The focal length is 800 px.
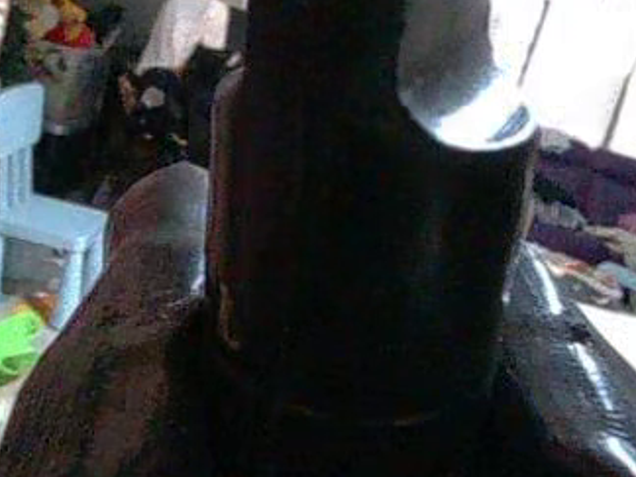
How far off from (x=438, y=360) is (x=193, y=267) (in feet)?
0.08

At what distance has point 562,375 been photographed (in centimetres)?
6.3

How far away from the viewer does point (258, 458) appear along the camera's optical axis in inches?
2.52

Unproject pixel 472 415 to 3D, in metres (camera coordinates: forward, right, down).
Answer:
(0.064, 0.012, 0.013)

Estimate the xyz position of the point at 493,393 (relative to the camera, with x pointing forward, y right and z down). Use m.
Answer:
(0.065, 0.014, 0.012)

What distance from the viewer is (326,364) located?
5.9 cm

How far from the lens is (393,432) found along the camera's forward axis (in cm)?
6.1

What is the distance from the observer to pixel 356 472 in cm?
6.3

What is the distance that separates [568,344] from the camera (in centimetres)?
6.6

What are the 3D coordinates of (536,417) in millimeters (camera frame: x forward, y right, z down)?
(61, 16, 13)

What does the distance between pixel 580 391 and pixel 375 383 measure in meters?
0.02

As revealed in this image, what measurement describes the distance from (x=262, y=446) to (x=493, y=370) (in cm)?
1.9

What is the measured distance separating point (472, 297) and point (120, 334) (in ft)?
0.09

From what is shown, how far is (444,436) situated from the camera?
0.207 feet

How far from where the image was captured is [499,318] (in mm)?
62

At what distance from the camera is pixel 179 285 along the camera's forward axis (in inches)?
2.74
